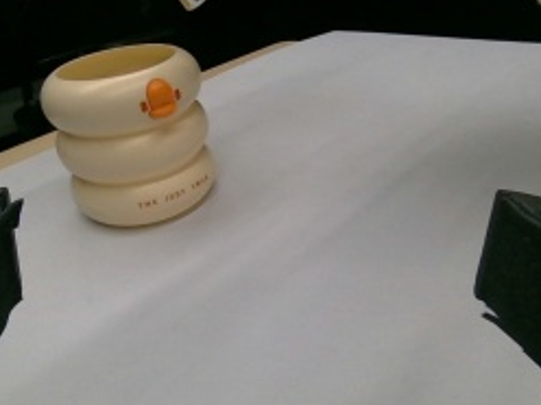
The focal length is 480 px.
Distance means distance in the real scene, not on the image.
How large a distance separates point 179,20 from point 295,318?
3.707ft

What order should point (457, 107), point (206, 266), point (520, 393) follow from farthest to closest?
point (457, 107) > point (206, 266) > point (520, 393)

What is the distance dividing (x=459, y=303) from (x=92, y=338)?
0.586ft

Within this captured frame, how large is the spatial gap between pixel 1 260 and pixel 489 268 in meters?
0.09

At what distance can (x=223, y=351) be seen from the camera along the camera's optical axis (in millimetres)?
216

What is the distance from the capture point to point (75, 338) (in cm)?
22.6

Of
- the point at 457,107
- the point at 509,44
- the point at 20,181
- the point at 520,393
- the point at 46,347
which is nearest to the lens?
the point at 520,393

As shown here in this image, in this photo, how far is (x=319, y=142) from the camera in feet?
1.31

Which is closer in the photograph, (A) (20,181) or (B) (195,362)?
(B) (195,362)

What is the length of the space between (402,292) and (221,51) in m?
1.23

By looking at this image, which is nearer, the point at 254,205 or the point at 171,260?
the point at 171,260

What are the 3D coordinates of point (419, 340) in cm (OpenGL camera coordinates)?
(6.5, -6.1, -21.8)

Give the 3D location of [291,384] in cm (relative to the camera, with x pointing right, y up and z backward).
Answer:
(0.8, -7.6, -20.0)

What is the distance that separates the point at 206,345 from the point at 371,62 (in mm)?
459

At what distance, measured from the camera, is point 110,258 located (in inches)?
11.11

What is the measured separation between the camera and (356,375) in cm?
20.3

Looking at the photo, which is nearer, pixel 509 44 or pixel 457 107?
pixel 457 107

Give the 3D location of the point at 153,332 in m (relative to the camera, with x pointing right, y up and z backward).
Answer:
(-0.058, -0.064, -0.228)

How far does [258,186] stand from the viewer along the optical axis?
345 mm

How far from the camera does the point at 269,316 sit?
23.4 cm

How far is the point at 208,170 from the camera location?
0.32 metres

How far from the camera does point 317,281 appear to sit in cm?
25.4

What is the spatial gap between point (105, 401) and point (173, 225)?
0.438ft
